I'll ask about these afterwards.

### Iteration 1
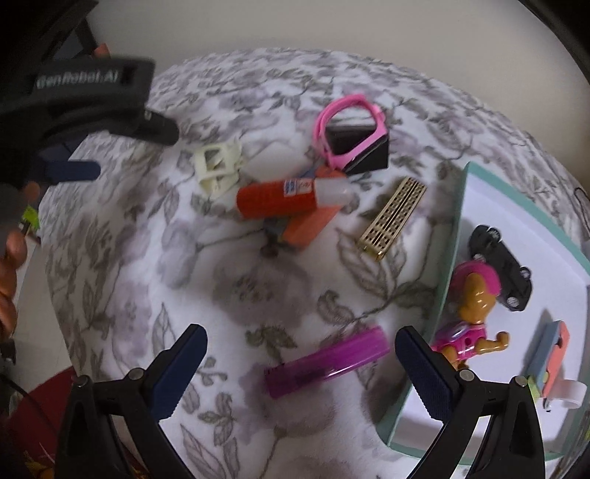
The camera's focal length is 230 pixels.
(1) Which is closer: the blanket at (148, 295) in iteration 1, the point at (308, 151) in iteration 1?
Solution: The blanket at (148, 295) in iteration 1

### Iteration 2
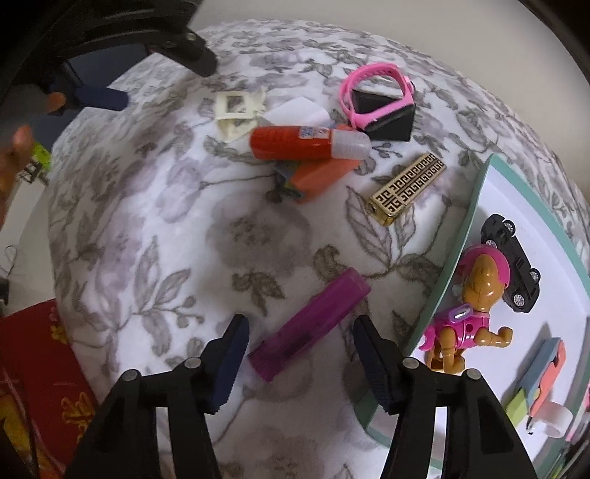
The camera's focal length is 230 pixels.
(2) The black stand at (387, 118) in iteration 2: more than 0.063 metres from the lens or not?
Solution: Yes
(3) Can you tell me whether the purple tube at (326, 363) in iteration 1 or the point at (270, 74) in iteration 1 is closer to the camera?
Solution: The purple tube at (326, 363) in iteration 1
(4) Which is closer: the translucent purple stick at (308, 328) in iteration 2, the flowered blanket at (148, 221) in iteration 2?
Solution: The translucent purple stick
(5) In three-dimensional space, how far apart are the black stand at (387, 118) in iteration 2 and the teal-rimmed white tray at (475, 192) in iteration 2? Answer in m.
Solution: 0.086 metres
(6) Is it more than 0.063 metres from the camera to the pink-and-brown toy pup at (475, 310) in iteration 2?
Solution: Yes
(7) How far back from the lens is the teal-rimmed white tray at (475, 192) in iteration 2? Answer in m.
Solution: 0.127 metres
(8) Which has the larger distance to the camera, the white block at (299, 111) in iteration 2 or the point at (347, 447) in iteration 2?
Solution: The white block at (299, 111) in iteration 2
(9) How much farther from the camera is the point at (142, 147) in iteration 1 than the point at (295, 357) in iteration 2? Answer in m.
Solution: 0.140 metres
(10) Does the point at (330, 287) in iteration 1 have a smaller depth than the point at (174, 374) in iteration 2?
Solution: No
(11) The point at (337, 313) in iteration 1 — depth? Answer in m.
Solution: 0.148 metres
